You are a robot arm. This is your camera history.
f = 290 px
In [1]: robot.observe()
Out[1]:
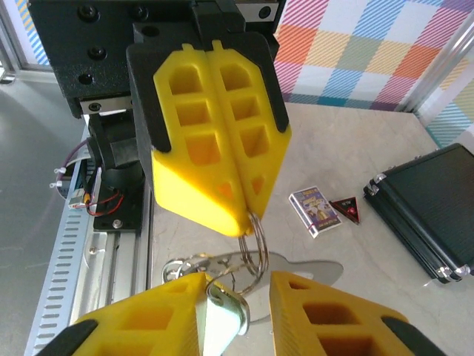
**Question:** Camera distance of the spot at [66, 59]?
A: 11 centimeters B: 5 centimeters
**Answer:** A

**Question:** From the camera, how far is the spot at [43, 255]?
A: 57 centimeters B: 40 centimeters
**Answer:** B

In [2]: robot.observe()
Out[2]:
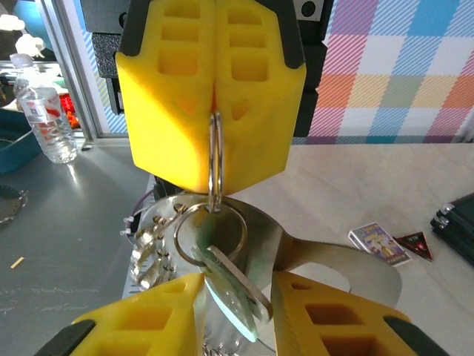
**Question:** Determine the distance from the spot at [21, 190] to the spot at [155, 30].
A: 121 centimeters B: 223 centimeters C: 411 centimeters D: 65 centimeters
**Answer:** D

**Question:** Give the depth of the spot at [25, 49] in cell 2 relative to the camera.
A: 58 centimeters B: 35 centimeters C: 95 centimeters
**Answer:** C

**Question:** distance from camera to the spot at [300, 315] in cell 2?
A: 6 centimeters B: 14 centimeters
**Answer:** A

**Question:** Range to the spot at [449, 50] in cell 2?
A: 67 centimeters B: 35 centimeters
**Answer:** A

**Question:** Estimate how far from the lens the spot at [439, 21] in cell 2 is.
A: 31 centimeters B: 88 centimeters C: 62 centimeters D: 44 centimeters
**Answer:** C

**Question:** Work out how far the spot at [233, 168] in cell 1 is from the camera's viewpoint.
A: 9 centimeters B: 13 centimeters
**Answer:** A

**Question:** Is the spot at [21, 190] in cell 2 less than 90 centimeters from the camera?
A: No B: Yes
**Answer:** B

